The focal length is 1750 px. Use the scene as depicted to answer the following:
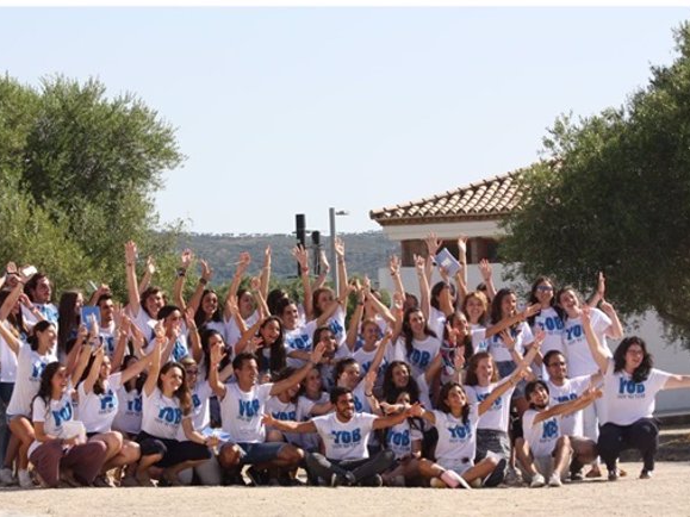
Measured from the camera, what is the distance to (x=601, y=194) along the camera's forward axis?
2626 cm

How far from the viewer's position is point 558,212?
1071 inches

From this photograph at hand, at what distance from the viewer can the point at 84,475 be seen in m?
14.5

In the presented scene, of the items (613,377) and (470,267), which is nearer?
(613,377)

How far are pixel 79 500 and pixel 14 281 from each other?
265 centimetres

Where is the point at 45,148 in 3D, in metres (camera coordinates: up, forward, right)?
(1.88, 29.78, -5.11)

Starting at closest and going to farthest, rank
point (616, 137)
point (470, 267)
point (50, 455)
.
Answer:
point (50, 455) < point (616, 137) < point (470, 267)

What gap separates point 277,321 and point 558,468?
2.80m

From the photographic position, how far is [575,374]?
16180 millimetres

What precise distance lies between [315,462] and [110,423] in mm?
1778

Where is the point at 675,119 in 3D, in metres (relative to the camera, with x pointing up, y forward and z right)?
(1.99, 25.08, 4.73)

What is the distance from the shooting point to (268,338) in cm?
1565

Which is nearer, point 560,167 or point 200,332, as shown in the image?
point 200,332

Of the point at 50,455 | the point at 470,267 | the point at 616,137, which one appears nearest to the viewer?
the point at 50,455

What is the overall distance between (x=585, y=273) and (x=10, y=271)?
12808 millimetres

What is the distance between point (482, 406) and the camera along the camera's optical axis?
15.0 meters

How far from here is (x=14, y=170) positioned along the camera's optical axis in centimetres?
2846

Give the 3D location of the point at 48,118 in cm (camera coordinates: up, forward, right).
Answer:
(242, 3017, -513)

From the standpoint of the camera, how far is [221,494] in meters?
13.8

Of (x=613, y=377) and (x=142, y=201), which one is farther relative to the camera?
(x=142, y=201)

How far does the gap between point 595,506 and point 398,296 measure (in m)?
3.52

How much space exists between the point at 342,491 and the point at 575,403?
2.43 meters

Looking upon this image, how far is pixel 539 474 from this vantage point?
1502cm
